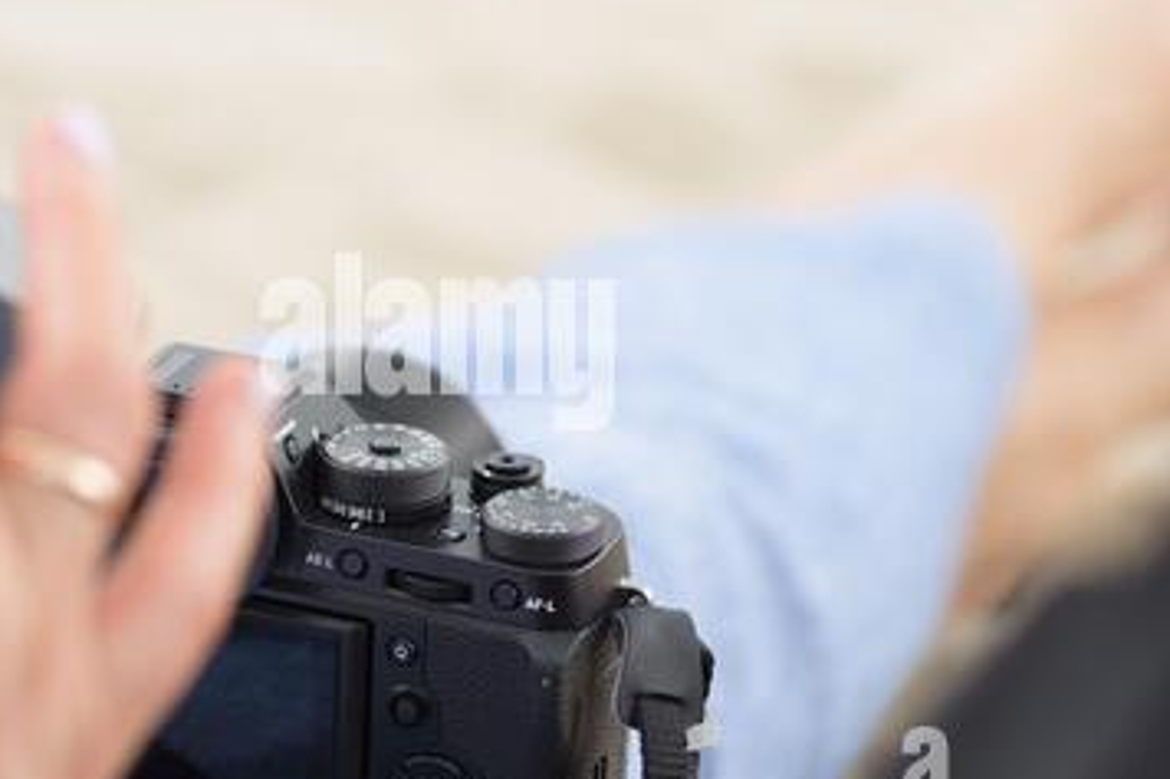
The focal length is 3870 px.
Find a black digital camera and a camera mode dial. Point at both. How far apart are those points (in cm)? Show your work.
Black digital camera: at (402, 642), depth ≈ 64.7 cm
Camera mode dial: at (382, 471), depth ≈ 64.2 cm
Difference in the image plane ≈ 2.9 cm
Depth difference = 64.7 − 64.2 = 0.5 cm
Straight-line distance = √(difference in the image plane² + depth difference²) = √(2.9² + 0.5²) = 2.9 cm
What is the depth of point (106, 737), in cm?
50.3
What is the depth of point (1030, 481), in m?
0.967
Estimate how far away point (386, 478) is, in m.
0.642
